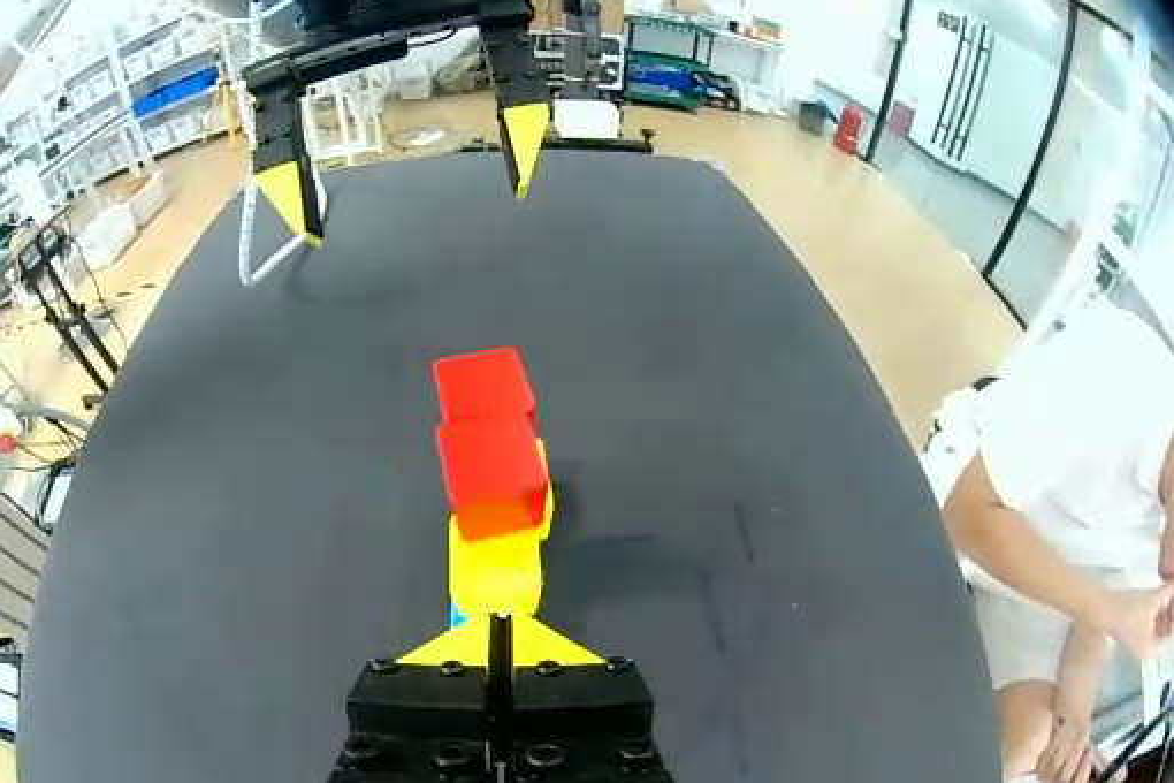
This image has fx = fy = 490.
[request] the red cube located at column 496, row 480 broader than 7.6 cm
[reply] nope
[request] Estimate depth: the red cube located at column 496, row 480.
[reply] 145 mm
